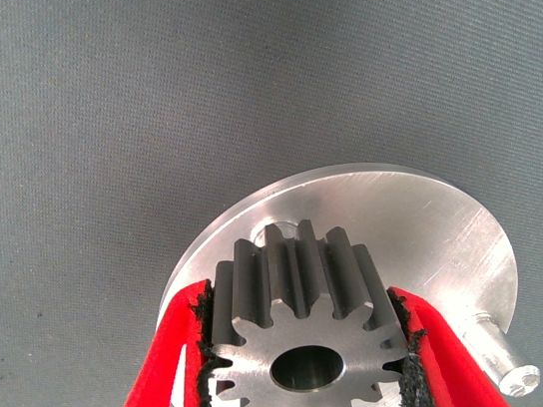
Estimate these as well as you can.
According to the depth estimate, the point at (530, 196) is 136mm from the camera.
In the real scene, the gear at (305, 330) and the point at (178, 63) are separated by 72mm, point to point.
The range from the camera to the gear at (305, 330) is 75mm.
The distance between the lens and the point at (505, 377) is 127mm.
